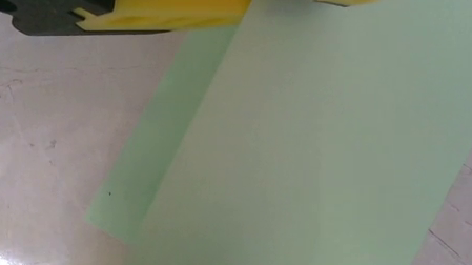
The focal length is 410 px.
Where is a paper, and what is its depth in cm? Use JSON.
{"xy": [336, 123], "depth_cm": 13.3}
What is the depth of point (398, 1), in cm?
13.5
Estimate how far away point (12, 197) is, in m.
0.13
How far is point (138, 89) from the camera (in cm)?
13.0
